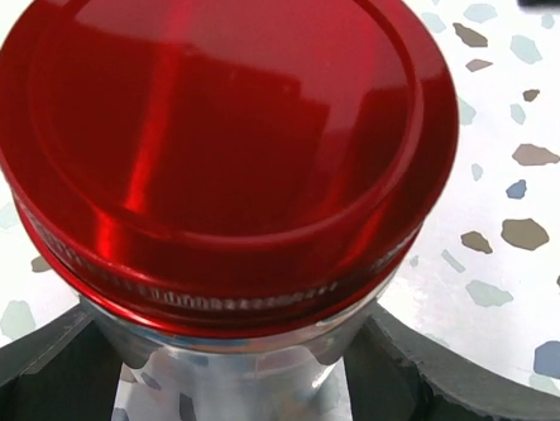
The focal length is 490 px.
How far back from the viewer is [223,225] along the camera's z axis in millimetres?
57

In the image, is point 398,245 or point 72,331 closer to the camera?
point 398,245

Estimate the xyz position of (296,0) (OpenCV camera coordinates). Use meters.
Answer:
(0.002, -0.032, 0.075)

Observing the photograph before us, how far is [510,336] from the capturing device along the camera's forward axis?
0.589 ft

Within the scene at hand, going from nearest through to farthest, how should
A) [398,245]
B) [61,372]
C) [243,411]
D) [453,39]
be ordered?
[398,245] → [61,372] → [243,411] → [453,39]

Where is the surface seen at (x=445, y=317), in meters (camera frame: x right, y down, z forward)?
(0.060, 0.039, 0.181)

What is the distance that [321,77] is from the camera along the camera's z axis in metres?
0.068

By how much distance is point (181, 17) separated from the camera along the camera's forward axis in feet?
0.236

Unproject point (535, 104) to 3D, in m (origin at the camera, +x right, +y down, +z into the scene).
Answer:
(0.119, -0.050, 0.234)

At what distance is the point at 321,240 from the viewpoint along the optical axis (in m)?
0.057

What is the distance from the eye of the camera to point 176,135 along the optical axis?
6.2 cm

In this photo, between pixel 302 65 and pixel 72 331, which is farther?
pixel 72 331

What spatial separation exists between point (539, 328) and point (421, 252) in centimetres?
4.9

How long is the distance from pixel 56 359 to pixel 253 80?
65mm

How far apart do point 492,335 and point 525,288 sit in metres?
0.024

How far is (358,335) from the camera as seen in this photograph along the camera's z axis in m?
0.121

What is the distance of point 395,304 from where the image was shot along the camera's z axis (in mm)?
183

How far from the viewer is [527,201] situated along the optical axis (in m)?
0.208

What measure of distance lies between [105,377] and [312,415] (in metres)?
0.073

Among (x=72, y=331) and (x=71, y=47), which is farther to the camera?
(x=72, y=331)

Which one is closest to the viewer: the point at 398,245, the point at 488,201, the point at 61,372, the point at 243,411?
the point at 398,245
